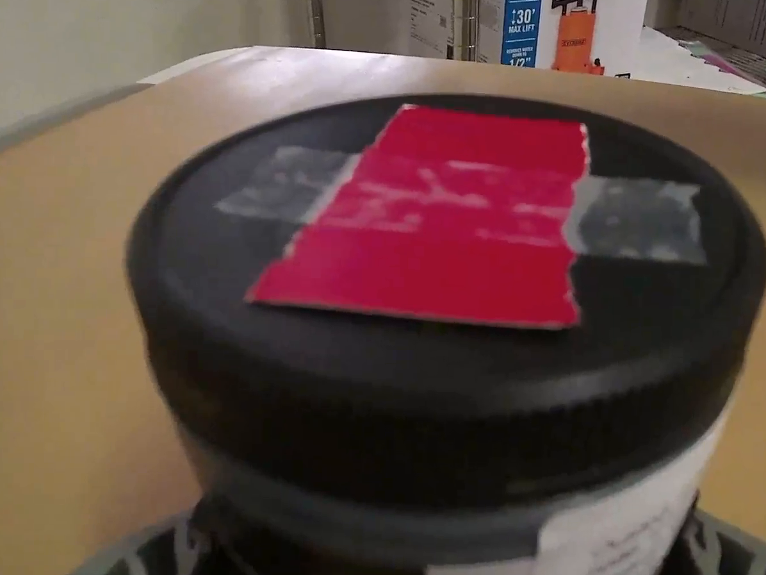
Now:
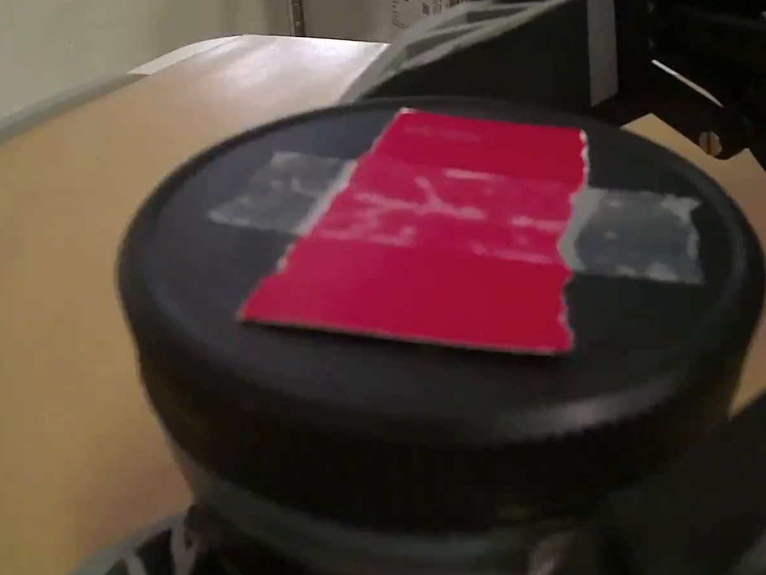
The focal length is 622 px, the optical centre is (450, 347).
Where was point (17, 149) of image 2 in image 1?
[28, 151]
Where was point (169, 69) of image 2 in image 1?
[181, 77]
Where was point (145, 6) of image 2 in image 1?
[168, 16]
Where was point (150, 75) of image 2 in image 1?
[162, 83]
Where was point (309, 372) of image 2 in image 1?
moved
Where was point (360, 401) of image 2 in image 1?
moved
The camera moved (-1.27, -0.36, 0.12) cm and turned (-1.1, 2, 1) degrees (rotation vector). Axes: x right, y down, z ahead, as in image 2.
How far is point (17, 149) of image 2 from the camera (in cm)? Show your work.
In image 1: (28, 151)
Lens distortion: too large to triangulate
Estimated depth ≈ 27.5 cm
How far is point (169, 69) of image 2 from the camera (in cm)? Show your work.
In image 1: (181, 77)
Lens distortion: too large to triangulate
Estimated depth ≈ 37.3 cm
